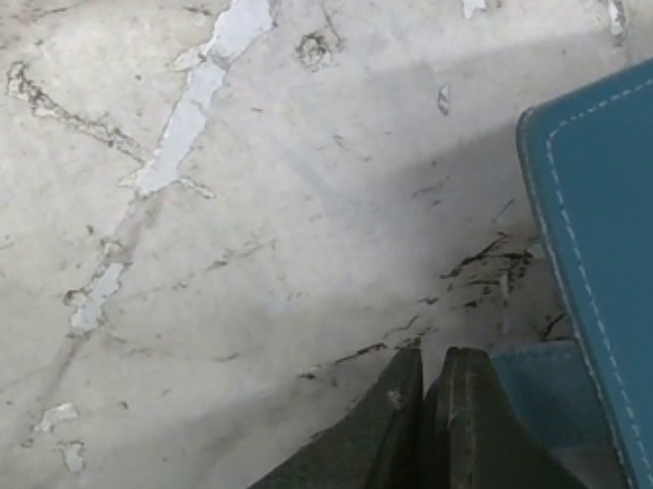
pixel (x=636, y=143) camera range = 12.8 cm
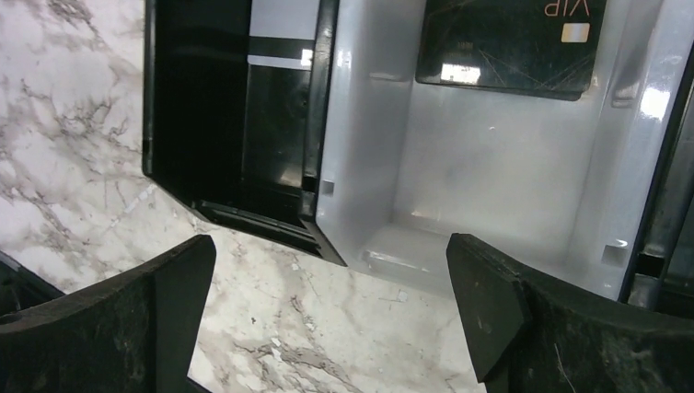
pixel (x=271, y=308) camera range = 30.9 cm
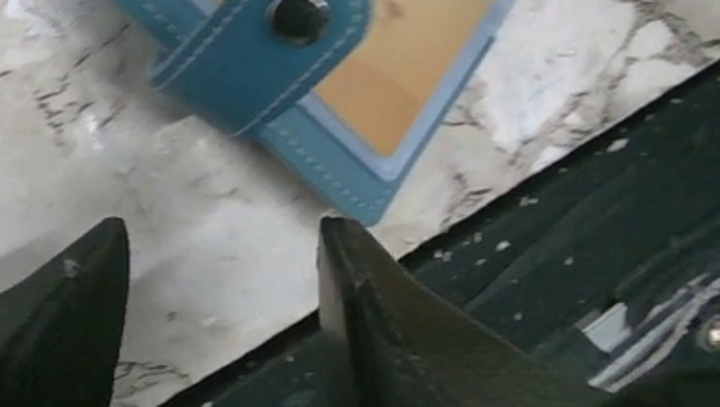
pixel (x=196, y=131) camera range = 17.2 cm
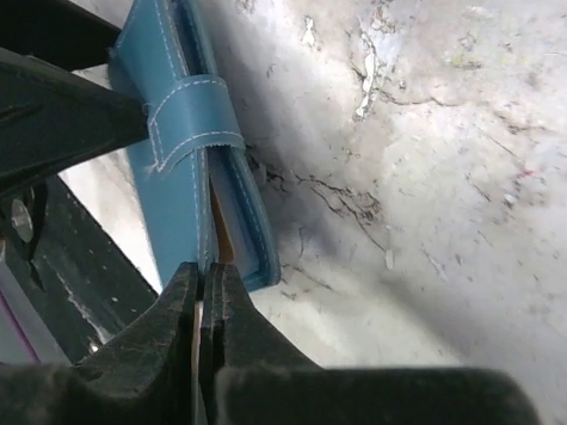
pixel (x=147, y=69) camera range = 17.1 cm
